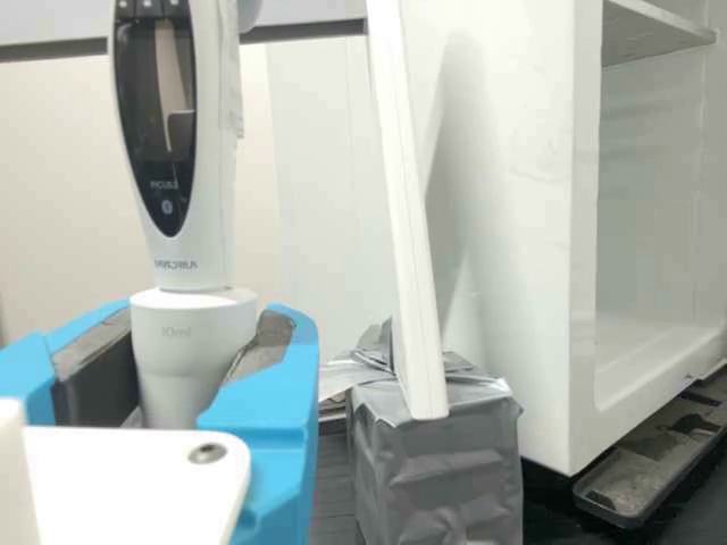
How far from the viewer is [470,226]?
0.352m

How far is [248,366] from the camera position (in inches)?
3.98

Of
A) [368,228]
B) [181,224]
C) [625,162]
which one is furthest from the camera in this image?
[625,162]

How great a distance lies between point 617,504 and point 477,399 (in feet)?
0.413

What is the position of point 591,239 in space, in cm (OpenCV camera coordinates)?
(13.8, -2.1, 30.9)

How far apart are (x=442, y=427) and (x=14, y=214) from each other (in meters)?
1.143

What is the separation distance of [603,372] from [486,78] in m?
0.250

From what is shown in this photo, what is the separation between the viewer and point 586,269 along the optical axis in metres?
0.311

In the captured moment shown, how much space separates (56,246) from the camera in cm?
109.0

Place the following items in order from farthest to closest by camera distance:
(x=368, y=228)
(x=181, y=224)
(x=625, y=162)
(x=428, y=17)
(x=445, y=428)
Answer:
(x=625, y=162) → (x=368, y=228) → (x=428, y=17) → (x=445, y=428) → (x=181, y=224)

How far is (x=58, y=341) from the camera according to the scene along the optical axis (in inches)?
4.19

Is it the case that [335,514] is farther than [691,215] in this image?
No

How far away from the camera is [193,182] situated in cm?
10.6

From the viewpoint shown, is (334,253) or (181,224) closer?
(181,224)

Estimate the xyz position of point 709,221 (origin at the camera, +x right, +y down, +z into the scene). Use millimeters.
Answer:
(338, -50, 498)

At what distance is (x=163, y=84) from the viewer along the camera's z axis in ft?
0.330

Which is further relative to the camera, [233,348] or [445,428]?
[445,428]

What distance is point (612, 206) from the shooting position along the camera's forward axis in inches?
22.34

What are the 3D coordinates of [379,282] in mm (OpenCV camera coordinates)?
(10, 8, 419)

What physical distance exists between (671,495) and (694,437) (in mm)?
65

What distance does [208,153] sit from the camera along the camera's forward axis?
0.346 feet

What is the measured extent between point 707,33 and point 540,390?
0.373 metres

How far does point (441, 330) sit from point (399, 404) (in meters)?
0.114
